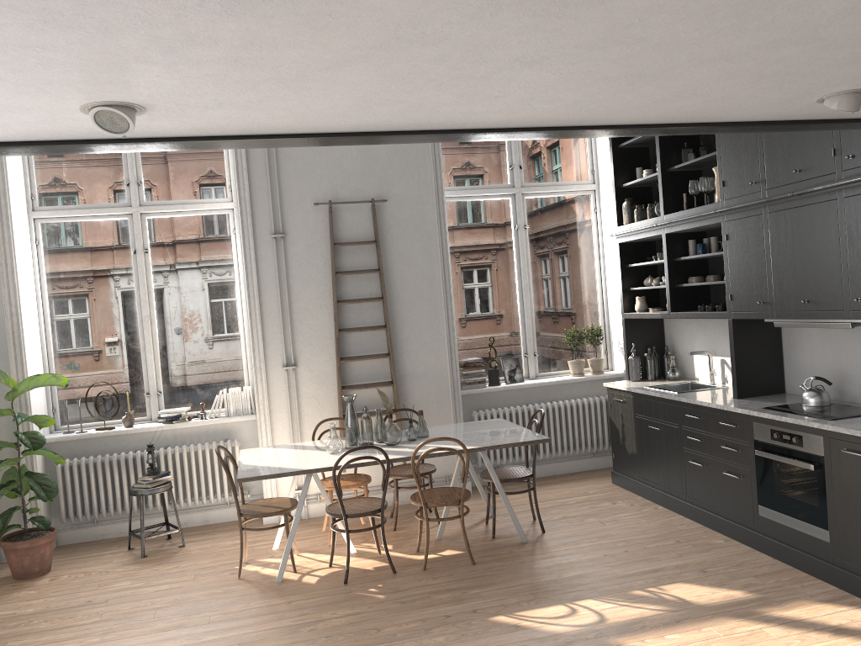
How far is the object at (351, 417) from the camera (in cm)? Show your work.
Edge pixels: (349, 394), (353, 446)
Real size ≈ 40.2 cm
Size in pixels = √((353 − 349)² + (446 − 394)²) = 52 px
Focal length ≈ 750 px
Depth = focal length × real size / size in pixels = 750 × 40.2 / 52 = 579.8 cm
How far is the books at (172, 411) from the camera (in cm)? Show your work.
Edge pixels: (158, 412), (190, 410)
Real size ≈ 29.2 cm
Size in pixels = √((190 − 158)² + (412 − 410)²) = 32 px
Depth = focal length × real size / size in pixels = 750 × 29.2 / 32 = 684.4 cm
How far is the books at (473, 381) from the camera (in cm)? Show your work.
Edge pixels: (461, 382), (486, 381)
Real size ≈ 25.0 cm
Size in pixels = √((486 − 461)² + (382 − 381)²) = 25 px
Depth = focal length × real size / size in pixels = 750 × 25.0 / 25 = 750.0 cm
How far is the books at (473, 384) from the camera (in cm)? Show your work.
Edge pixels: (461, 386), (487, 383)
Real size ≈ 25.6 cm
Size in pixels = √((487 − 461)² + (386 − 383)²) = 26 px
Depth = focal length × real size / size in pixels = 750 × 25.6 / 26 = 738.5 cm
